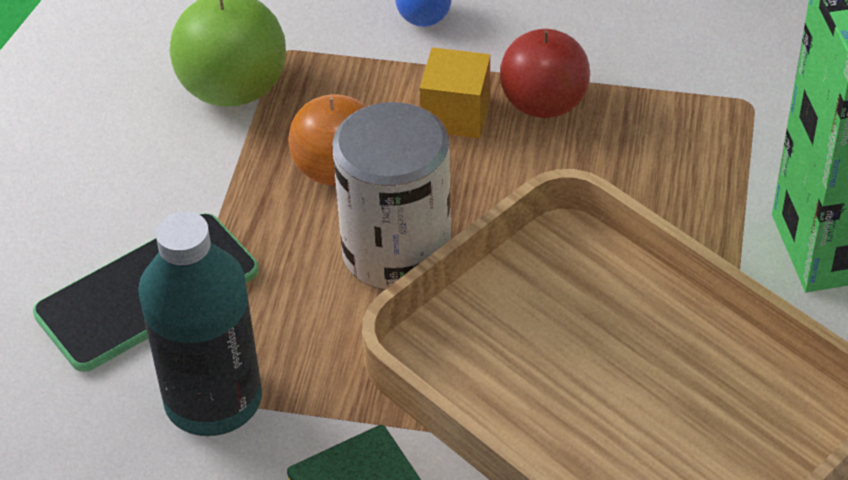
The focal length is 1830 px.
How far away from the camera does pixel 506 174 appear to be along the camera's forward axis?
128.7 cm

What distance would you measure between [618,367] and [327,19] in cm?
39.6

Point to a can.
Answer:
(391, 190)

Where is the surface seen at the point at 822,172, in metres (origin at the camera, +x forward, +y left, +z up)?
(1.134, -0.247, 0.042)

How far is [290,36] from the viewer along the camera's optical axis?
4.557 ft

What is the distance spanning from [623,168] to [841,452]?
291 millimetres

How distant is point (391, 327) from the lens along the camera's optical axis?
1190 millimetres

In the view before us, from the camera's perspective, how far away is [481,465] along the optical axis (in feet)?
3.65

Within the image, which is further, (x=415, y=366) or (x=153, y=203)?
(x=153, y=203)

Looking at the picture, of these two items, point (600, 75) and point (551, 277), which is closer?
point (551, 277)

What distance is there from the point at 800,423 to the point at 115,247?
47.2 centimetres

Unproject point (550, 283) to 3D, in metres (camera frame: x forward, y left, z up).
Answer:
(1.215, -0.084, -0.029)

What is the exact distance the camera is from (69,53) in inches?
54.44

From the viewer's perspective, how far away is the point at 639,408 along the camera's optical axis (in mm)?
1145

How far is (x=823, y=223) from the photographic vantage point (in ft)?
3.80

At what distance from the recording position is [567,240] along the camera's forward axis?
1240 millimetres

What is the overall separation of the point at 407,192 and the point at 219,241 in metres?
0.16

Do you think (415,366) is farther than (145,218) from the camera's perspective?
No
